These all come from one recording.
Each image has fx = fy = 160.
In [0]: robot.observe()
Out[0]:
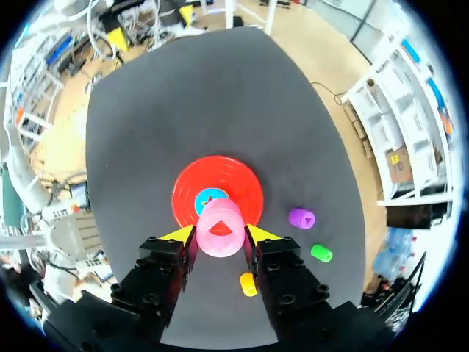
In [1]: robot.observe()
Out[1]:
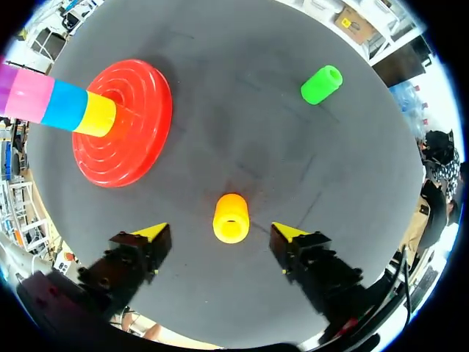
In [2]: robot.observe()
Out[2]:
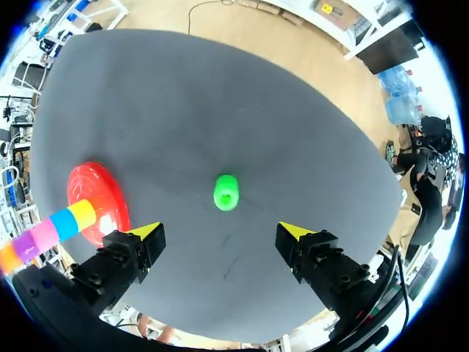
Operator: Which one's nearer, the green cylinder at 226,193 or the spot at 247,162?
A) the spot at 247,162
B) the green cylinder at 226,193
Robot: B
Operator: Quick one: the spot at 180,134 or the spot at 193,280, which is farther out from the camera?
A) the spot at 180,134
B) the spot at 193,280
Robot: B
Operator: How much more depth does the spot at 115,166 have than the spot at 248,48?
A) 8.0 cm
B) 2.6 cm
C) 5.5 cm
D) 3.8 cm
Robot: B
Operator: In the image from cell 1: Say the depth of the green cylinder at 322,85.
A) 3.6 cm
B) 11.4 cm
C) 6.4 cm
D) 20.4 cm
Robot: B
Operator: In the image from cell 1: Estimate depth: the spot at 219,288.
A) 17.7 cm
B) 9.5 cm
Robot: A
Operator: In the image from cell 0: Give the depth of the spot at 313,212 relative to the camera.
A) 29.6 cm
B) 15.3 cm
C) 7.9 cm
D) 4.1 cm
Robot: A
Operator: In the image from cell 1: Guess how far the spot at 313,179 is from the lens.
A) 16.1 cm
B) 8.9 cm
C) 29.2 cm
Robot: A
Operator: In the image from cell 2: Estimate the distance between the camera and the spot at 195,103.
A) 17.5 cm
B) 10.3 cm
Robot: A
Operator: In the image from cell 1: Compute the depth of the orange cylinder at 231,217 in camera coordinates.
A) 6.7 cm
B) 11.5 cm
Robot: B
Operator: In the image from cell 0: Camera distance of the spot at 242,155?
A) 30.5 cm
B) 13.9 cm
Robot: A
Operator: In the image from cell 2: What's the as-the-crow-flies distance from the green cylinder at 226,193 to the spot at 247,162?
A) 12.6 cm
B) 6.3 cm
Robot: B
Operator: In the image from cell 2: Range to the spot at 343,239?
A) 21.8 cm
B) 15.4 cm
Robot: A
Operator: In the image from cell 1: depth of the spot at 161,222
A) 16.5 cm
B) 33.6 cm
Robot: A
